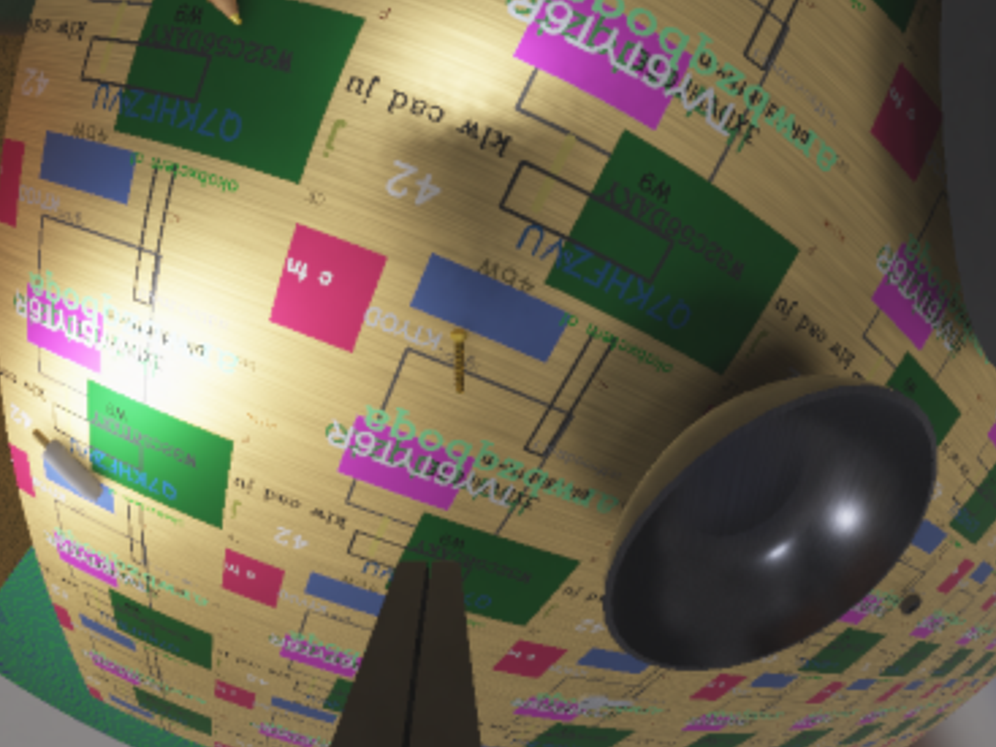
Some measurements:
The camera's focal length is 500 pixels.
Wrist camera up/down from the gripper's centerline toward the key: down
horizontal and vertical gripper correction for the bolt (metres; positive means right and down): +0.003, -0.014
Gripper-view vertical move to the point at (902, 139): up
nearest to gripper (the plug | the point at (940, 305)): plug
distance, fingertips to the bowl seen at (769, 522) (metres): 0.178
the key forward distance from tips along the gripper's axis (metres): 0.086
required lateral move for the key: right
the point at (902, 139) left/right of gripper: right
